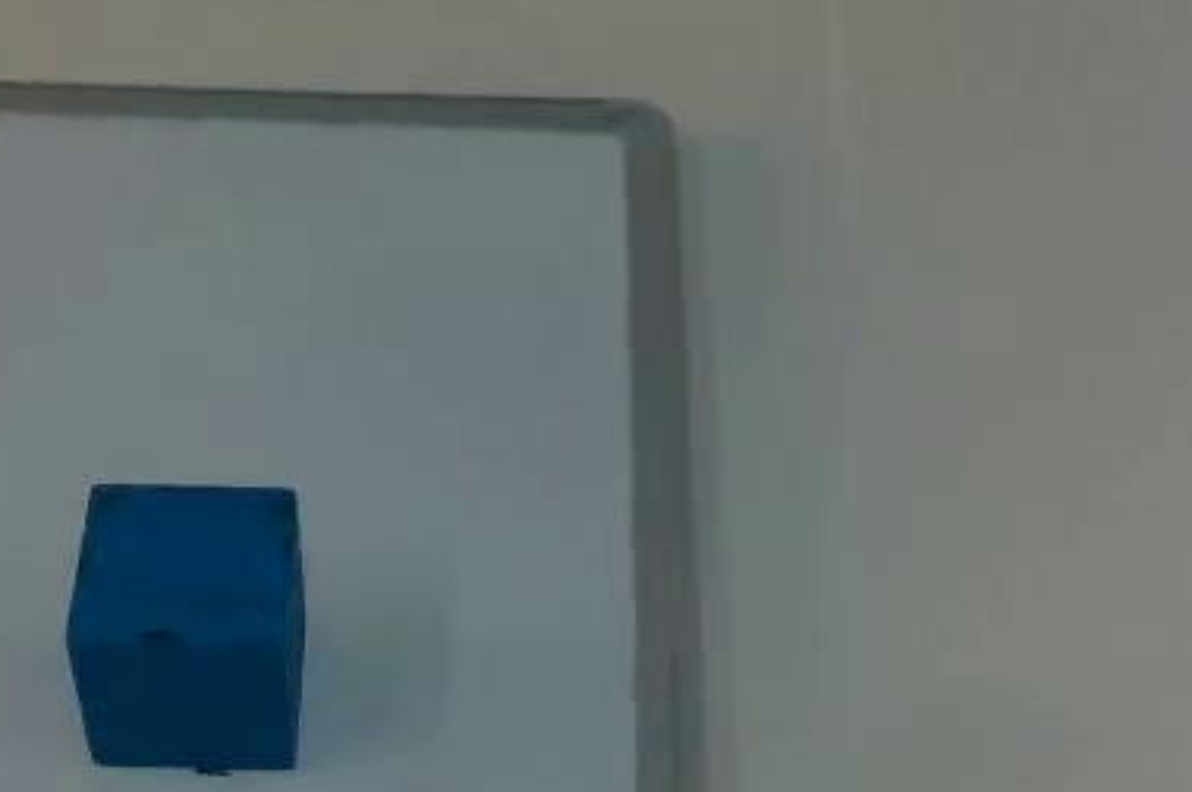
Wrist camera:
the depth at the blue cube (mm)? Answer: about 425 mm
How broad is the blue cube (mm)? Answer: about 53 mm
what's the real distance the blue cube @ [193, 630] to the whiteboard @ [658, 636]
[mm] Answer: about 131 mm
